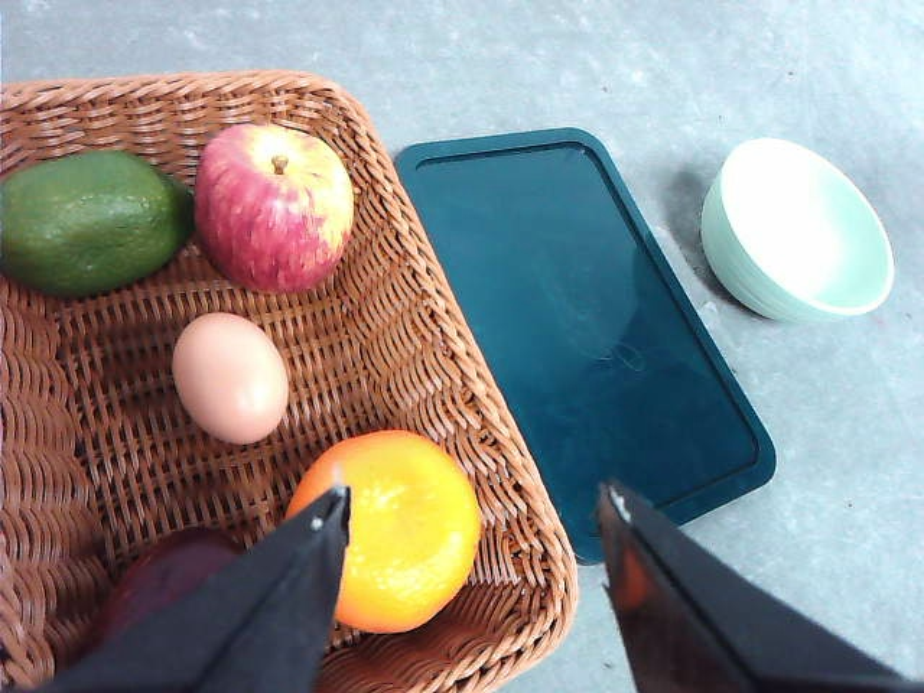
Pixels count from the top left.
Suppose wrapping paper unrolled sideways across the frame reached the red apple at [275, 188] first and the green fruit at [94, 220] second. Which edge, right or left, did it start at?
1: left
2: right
2
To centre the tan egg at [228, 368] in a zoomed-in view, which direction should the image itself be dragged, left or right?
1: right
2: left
1
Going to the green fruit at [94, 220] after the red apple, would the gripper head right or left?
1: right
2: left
2
